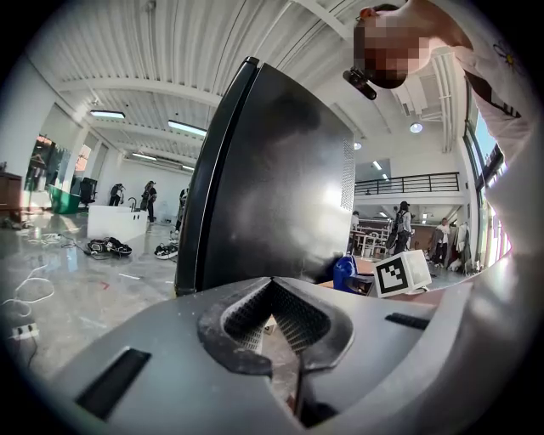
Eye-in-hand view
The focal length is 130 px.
* **more remote of the surface at x=212, y=208 and the surface at x=262, y=107:** surface at x=262, y=107
* **est. distance the surface at x=212, y=208 to the surface at x=369, y=116 (centimetres):** 580.6
* **point-to-point distance the surface at x=232, y=134–the surface at x=262, y=107 (centimetres):** 8.5
* **est. distance the surface at x=260, y=274 to the surface at x=265, y=228 (centimetres):** 7.7
* **the surface at x=339, y=176 depth from viewpoint (centimetres):** 29.4
